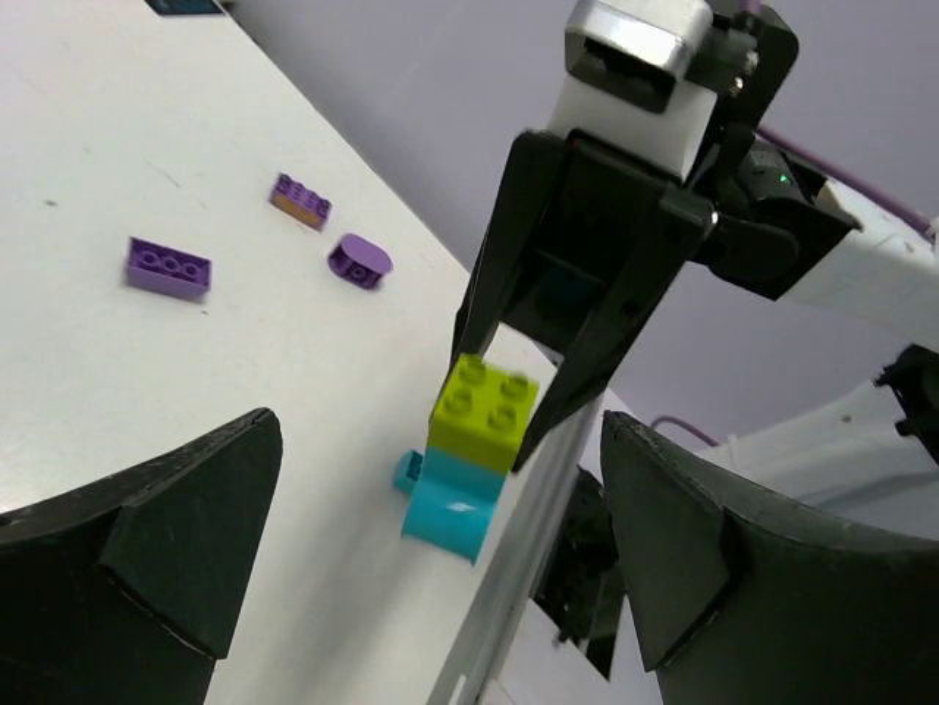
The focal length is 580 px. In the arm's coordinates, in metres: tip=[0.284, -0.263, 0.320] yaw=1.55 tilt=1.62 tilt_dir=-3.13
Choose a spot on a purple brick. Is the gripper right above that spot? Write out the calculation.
Purple brick: at (165, 270)
Going straight down, the gripper lands at: (111, 669)
Gap right in the picture ≈ -0.074 m (measured in the arm's xy plane; from this camera angle, the point appears right of the landing spot)
Gap up in the picture ≈ 0.272 m
Picture right, in the arm's axes = (cos(yaw), sin(yaw)) = (cos(1.55), sin(1.55)) = (0.021, 1.000)
Picture up, in the arm's axes = (-sin(yaw), cos(yaw)) = (-1.000, 0.021)
Move = gap right · picture right + gap up · picture up = -0.074 · (0.021, 1.000) + 0.272 · (-1.000, 0.021) = (-0.274, -0.068) m
Goal = tip + move = (0.284, -0.263) + (-0.274, -0.068) = (0.010, -0.331) m
Length of the move = √((-0.274)² + (-0.068)²) = 0.282 m
Lined up (within 0.02 m)? 0.282 ≥ 0.02, so no
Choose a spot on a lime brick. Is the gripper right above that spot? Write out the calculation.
Lime brick: at (484, 407)
Going straight down, the gripper lands at: (111, 669)
Gap right in the picture ≈ 0.037 m
Gap up in the picture ≈ 0.037 m
Picture right, in the arm's axes = (cos(yaw), sin(yaw)) = (cos(1.55), sin(1.55)) = (0.021, 1.000)
Picture up, in the arm's axes = (-sin(yaw), cos(yaw)) = (-1.000, 0.021)
Move = gap right · picture right + gap up · picture up = 0.037 · (0.021, 1.000) + 0.037 · (-1.000, 0.021) = (-0.036, 0.038) m
Goal = tip + move = (0.284, -0.263) + (-0.036, 0.038) = (0.248, -0.225) m
Length of the move = √((-0.036)² + 0.038²) = 0.052 m
Lined up (within 0.02 m)? 0.052 ≥ 0.02, so no
